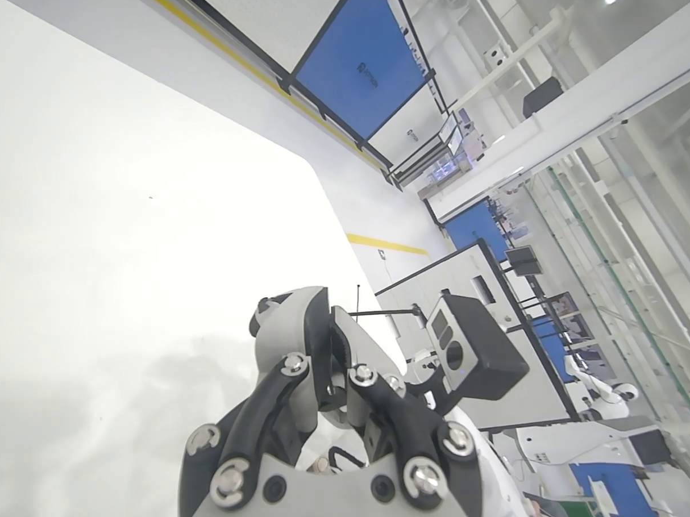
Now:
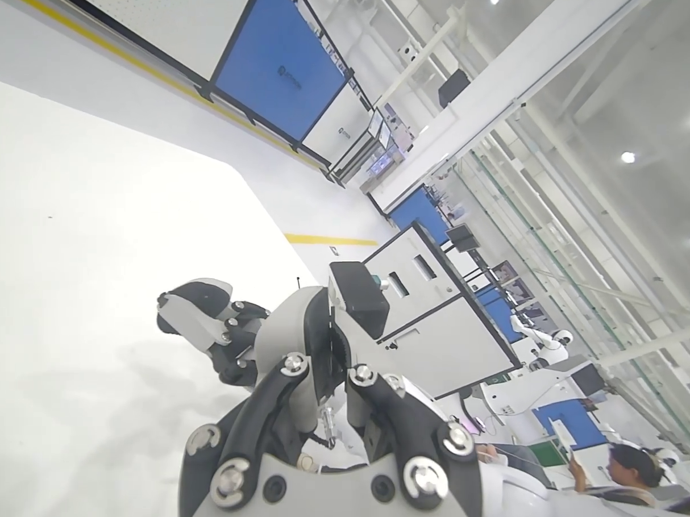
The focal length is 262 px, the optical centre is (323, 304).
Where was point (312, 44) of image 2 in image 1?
[396, 41]
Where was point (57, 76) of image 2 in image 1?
[152, 57]
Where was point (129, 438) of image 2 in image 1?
[186, 427]
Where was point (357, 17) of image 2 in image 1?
[445, 16]
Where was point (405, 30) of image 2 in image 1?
[496, 32]
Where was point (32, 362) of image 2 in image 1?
[112, 339]
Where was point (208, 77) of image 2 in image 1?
[290, 70]
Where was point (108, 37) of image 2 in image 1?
[201, 23]
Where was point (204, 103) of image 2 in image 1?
[282, 94]
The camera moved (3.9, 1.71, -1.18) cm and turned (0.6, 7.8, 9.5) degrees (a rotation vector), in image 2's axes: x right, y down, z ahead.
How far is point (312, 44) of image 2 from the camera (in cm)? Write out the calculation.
In image 1: (396, 41)
Lens distortion: too large to triangulate
Depth by eye ~ 207.4 cm
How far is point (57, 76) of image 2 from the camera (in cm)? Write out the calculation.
In image 1: (152, 57)
Lens distortion: too large to triangulate
Depth by eye ~ 108.7 cm
